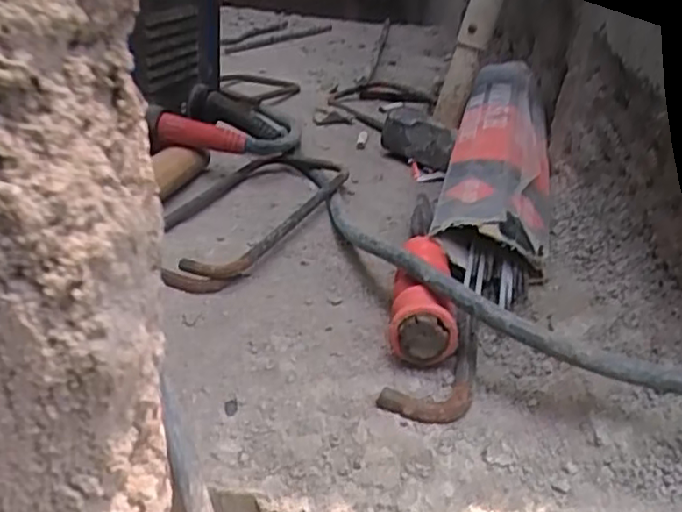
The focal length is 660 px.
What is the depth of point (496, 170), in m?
0.461
